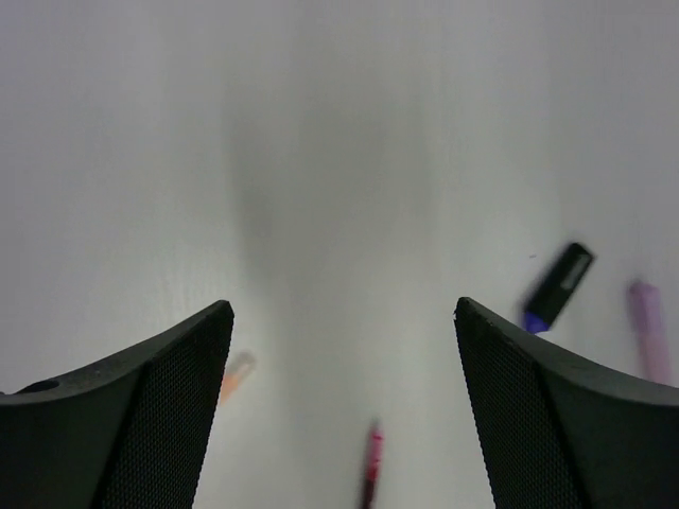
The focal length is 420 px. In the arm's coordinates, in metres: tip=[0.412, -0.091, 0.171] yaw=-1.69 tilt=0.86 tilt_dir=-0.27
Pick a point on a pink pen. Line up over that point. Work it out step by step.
Pink pen: at (644, 296)
Spot straight below the gripper: (306, 274)
Error right in the picture ~ 0.289 m
Error up in the picture ~ -0.024 m
Picture right, in the arm's axes = (cos(yaw), sin(yaw)) = (cos(-1.69), sin(-1.69)) = (-0.119, -0.993)
Picture up, in the arm's axes = (-sin(yaw), cos(yaw)) = (0.993, -0.119)
Move = error right * picture right + error up * picture up = 0.289 * (-0.119, -0.993) + (-0.024) * (0.993, -0.119) = (-0.058, -0.284) m
New position = tip + move = (0.412, -0.091) + (-0.058, -0.284) = (0.354, -0.375) m
Distance to move = sqrt((-0.058)**2 + (-0.284)**2) = 0.290 m
Already lined up (within 0.02 m)? 0.290 >= 0.02, so no
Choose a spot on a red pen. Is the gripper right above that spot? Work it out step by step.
Red pen: at (376, 437)
Spot straight below the gripper: (306, 274)
Error right in the picture ~ 0.054 m
Error up in the picture ~ -0.130 m
Picture right, in the arm's axes = (cos(yaw), sin(yaw)) = (cos(-1.69), sin(-1.69)) = (-0.119, -0.993)
Picture up, in the arm's axes = (-sin(yaw), cos(yaw)) = (0.993, -0.119)
Move = error right * picture right + error up * picture up = 0.054 * (-0.119, -0.993) + (-0.130) * (0.993, -0.119) = (-0.136, -0.038) m
New position = tip + move = (0.412, -0.091) + (-0.136, -0.038) = (0.276, -0.129) m
Distance to move = sqrt((-0.136)**2 + (-0.038)**2) = 0.141 m
Lined up (within 0.02 m)? 0.141 >= 0.02, so no
